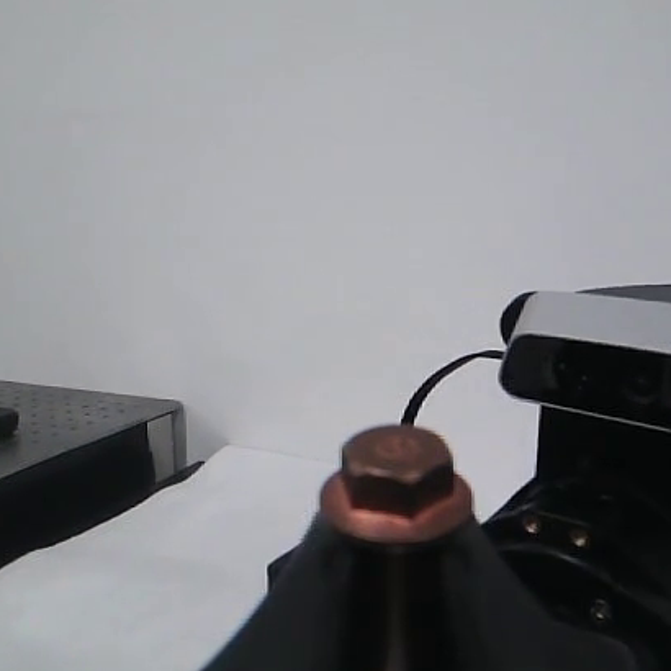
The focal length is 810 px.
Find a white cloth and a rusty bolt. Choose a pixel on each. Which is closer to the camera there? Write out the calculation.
White cloth: at (76, 640), depth ≈ 53.9 cm
Rusty bolt: at (395, 493), depth ≈ 9.4 cm
Depths: 9.4 < 53.9
Answer: rusty bolt
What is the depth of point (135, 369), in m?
0.946
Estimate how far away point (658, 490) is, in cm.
21.4
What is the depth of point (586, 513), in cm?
20.6
